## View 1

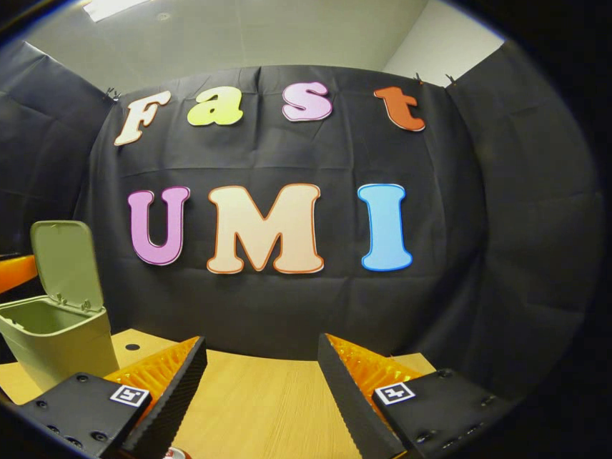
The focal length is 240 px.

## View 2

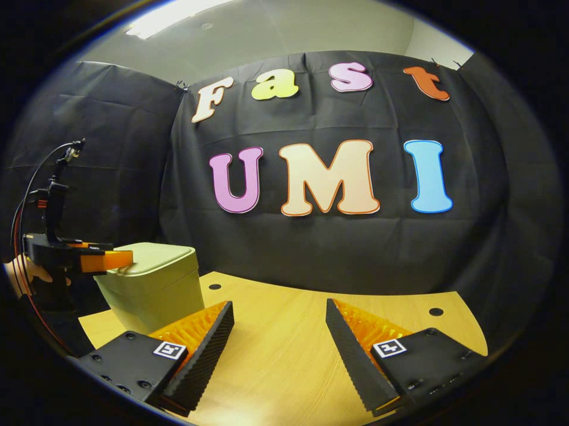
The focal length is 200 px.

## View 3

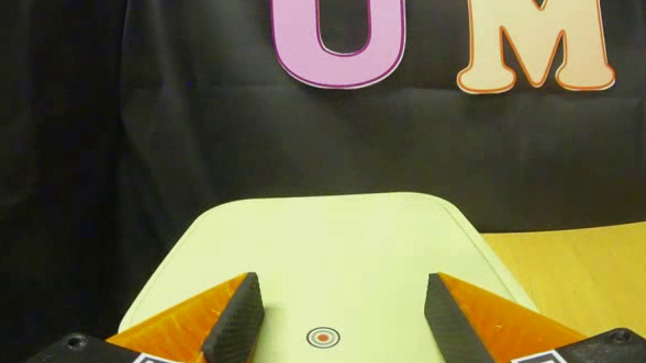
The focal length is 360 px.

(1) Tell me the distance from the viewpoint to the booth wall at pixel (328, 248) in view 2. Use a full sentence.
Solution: The z-distance from the camera to the booth wall at pixel (328, 248) in view 2 is 27 inches.
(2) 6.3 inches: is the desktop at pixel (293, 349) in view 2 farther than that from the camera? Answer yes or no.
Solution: Yes
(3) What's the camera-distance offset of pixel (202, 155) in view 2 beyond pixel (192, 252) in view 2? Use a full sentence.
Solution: How much farther pixel (202, 155) in view 2 is than pixel (192, 252) in view 2 from the camera: 20 inches.
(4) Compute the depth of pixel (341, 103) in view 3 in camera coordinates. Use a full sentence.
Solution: Measured from the camera, pixel (341, 103) in view 3 is 25 inches away.
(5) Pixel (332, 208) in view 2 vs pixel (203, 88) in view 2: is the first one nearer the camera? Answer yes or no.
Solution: Yes
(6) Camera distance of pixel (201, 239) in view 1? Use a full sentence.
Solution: The camera is separated from pixel (201, 239) in view 1 by 27 inches.
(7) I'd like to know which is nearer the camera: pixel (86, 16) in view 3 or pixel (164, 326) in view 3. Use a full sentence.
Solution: Of pixel (86, 16) in view 3 and pixel (164, 326) in view 3, the camera is closer to pixel (164, 326) in view 3.
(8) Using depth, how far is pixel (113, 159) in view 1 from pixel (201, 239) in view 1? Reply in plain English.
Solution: Straight-line distance, pixel (113, 159) in view 1 to pixel (201, 239) in view 1: 26 inches.
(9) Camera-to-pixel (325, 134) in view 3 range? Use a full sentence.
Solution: Along the camera's viewing axis, pixel (325, 134) in view 3 is 27 inches out.
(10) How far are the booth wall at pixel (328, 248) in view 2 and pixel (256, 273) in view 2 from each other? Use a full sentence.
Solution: The booth wall at pixel (328, 248) in view 2 and pixel (256, 273) in view 2 sit about 14 inches from each other.
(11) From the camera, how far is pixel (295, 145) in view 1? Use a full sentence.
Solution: As far as I can tell, pixel (295, 145) in view 1 is 30 inches from the camera.
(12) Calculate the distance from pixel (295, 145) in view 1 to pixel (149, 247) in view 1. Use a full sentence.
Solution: Measured in 3D, the distance from pixel (295, 145) in view 1 to pixel (149, 247) in view 1 is 27 inches.
